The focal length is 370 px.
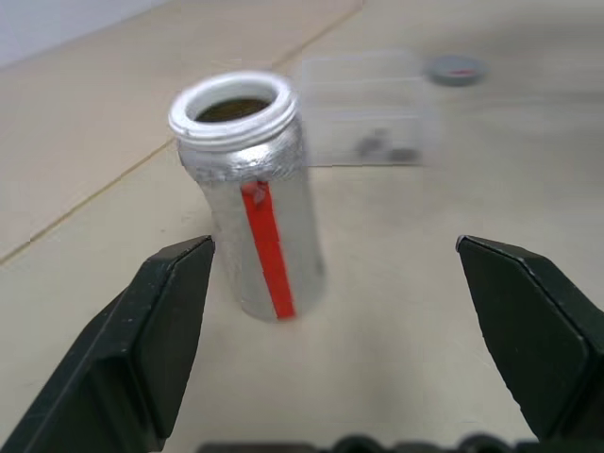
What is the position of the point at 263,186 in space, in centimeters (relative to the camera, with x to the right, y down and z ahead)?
(-1.4, -1.5, 13.8)

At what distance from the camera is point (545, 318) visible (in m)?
0.067

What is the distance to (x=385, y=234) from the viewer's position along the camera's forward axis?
20.9 cm

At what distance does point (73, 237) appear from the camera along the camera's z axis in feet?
0.781

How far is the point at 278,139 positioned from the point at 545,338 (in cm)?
9.9

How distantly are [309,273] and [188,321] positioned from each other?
0.098 m

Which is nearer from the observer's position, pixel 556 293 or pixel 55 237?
pixel 556 293

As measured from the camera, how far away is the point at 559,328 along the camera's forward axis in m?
0.064

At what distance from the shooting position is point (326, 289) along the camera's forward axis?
0.615 feet

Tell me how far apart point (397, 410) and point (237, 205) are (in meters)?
0.099

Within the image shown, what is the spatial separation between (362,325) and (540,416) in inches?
4.13

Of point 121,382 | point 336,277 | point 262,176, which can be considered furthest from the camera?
point 336,277

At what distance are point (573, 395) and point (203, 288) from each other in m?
0.077

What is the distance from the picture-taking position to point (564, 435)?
0.064m

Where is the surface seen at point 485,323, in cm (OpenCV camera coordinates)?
(4.4, 2.3, 8.9)

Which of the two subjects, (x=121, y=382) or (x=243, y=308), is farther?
(x=243, y=308)

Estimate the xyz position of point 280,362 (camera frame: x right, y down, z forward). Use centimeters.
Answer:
(-0.9, 5.9, 16.3)

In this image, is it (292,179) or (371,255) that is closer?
(292,179)

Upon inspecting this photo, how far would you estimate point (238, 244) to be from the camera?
15.2cm

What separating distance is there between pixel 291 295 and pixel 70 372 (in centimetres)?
11.8

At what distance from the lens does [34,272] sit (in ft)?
0.725

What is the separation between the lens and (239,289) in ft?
0.563

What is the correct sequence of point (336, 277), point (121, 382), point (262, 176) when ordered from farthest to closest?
point (336, 277) > point (262, 176) > point (121, 382)
